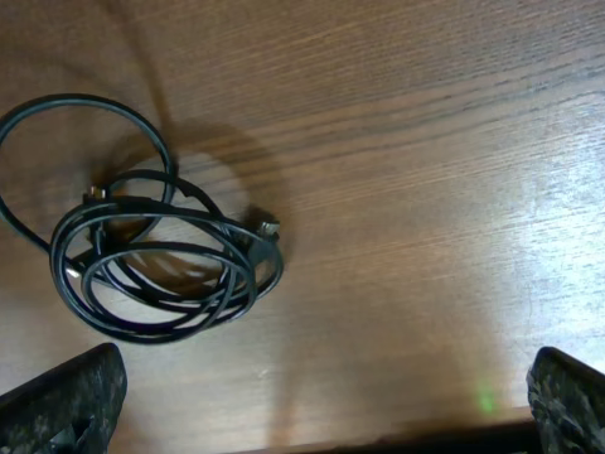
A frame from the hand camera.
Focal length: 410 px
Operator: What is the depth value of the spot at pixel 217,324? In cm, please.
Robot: The camera sees the spot at pixel 217,324 at a depth of 30.8 cm.
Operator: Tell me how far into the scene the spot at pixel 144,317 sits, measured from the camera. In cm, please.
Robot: From the viewpoint of this photo, the spot at pixel 144,317 is 33.4 cm away.
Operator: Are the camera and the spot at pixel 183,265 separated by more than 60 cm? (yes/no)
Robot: No.
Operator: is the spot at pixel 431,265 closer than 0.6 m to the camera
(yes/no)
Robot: Yes.
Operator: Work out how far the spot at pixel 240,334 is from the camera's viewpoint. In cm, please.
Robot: Looking through the camera, the spot at pixel 240,334 is about 33.4 cm away.
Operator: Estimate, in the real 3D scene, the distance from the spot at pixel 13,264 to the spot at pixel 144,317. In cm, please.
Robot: Straight-line distance, the spot at pixel 13,264 to the spot at pixel 144,317: 10.0 cm.
